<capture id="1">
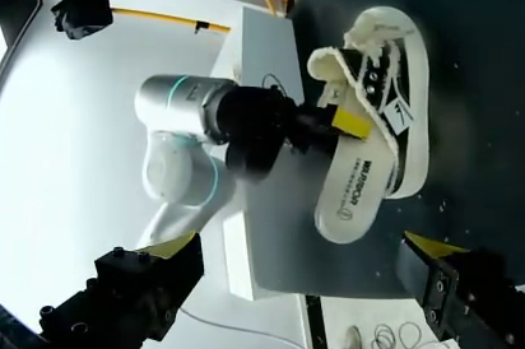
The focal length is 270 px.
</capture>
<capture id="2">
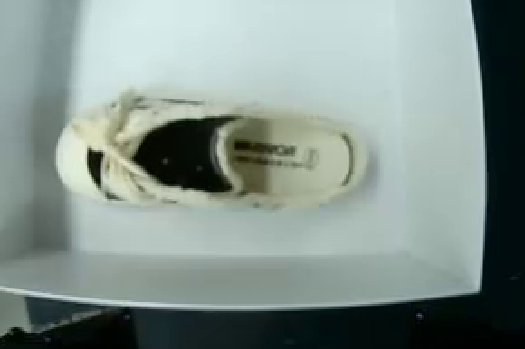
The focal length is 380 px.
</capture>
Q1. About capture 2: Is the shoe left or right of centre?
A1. left

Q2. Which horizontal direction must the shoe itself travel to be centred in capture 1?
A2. left

